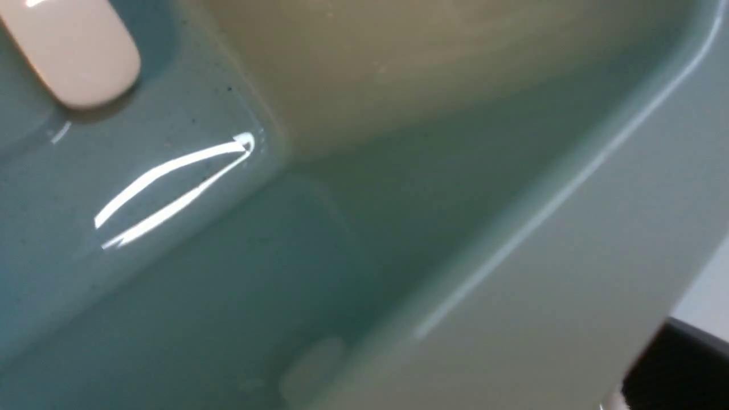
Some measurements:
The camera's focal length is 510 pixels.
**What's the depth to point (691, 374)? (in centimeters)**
approximately 9.6 centimeters

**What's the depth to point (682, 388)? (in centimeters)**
approximately 9.9 centimeters

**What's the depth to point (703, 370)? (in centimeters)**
approximately 9.3 centimeters

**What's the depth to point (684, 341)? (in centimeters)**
approximately 10.0 centimeters

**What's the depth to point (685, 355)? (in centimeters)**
approximately 9.8 centimeters

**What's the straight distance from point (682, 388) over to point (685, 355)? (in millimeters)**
approximately 7 millimeters

